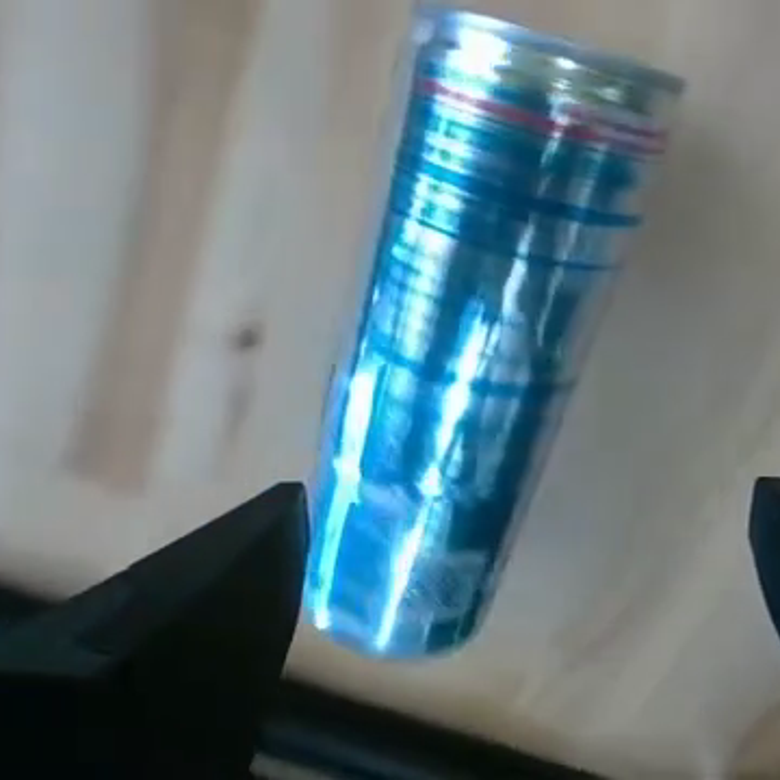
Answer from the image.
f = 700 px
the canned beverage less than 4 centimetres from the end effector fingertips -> Nope
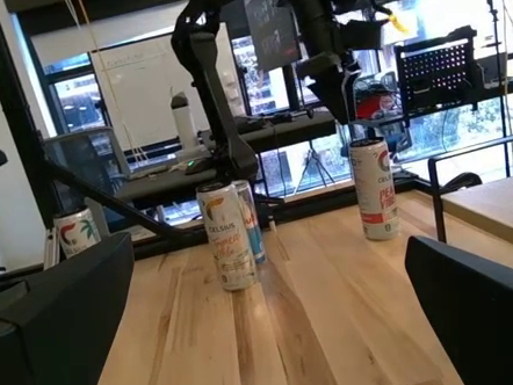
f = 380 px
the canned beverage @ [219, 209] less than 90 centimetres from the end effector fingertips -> Yep
